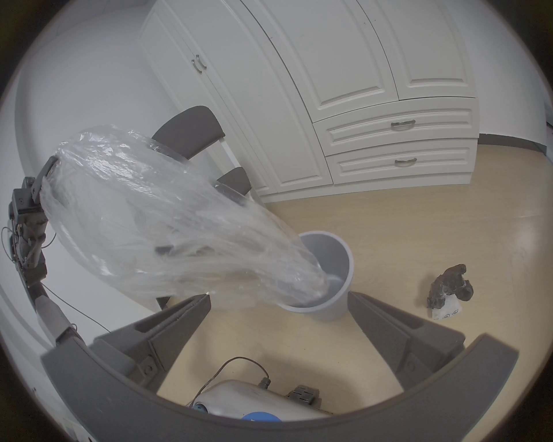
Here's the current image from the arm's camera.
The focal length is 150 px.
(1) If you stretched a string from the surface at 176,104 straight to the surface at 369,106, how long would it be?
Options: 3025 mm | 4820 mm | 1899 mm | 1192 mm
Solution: 1192 mm
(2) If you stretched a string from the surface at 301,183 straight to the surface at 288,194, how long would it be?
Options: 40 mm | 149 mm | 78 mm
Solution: 149 mm
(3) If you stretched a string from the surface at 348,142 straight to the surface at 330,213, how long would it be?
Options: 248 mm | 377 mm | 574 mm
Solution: 377 mm
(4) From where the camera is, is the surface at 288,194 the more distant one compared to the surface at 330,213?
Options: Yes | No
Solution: Yes
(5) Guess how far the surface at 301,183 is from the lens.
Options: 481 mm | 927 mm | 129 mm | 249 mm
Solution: 927 mm
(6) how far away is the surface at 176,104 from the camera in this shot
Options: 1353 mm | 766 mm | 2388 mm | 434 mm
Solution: 766 mm
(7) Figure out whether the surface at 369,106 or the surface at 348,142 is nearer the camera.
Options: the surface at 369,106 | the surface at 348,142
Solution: the surface at 369,106
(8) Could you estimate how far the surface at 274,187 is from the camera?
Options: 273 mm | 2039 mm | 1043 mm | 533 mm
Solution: 1043 mm
